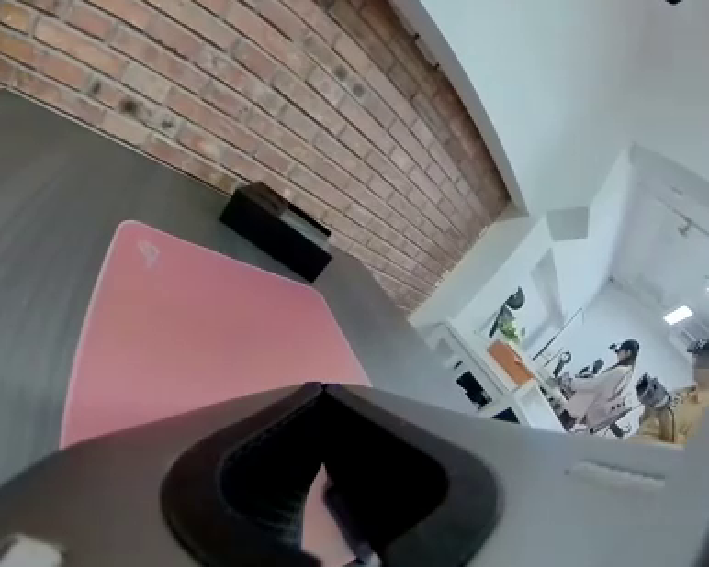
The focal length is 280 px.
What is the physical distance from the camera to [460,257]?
4.702 feet

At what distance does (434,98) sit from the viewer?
0.77m

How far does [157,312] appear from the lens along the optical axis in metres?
0.26

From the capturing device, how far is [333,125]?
683 millimetres

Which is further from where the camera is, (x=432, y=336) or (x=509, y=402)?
(x=432, y=336)

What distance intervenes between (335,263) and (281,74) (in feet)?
1.79

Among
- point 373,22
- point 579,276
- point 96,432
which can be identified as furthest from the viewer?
point 579,276

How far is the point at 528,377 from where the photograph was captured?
4.051 ft

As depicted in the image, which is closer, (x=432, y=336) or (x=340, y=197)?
(x=340, y=197)

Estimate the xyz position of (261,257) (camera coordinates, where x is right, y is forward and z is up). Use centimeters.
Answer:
(-18.6, 53.5, 5.0)

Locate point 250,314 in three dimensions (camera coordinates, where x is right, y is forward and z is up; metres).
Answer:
(-0.146, 0.376, -0.046)

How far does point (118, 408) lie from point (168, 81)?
2.076 feet

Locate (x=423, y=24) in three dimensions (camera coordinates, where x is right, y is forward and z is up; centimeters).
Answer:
(19.1, 51.4, 63.0)

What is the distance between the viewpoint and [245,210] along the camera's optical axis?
522 mm

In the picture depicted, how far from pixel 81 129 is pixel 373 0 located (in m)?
0.76

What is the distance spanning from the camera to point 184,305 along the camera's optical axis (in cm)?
29.5

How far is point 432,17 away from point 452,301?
4.030 feet

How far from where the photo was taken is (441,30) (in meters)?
0.50

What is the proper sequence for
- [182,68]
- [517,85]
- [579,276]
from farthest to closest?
1. [579,276]
2. [517,85]
3. [182,68]

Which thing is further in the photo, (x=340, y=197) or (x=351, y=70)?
(x=340, y=197)

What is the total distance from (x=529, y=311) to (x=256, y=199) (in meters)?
3.01

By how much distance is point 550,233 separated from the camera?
1.39 m

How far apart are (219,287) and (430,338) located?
114.4cm
